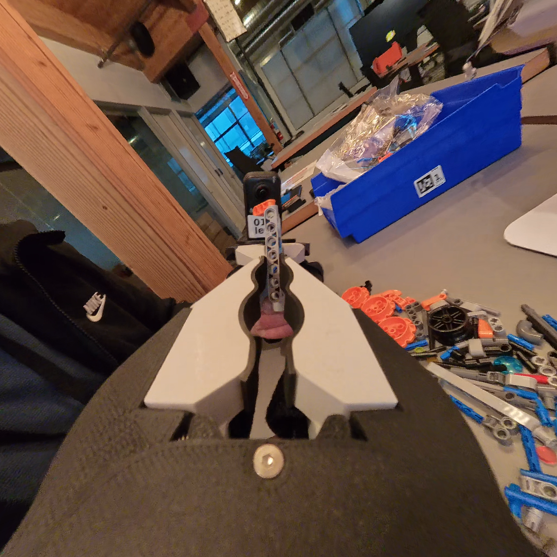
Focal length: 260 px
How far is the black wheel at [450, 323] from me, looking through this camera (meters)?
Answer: 0.222 m
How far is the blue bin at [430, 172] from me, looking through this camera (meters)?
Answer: 0.397 m
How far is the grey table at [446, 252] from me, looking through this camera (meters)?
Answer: 0.315 m
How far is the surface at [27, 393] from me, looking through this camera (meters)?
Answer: 0.234 m
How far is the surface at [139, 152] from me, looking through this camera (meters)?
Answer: 3.953 m
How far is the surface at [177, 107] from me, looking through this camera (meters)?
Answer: 4.851 m
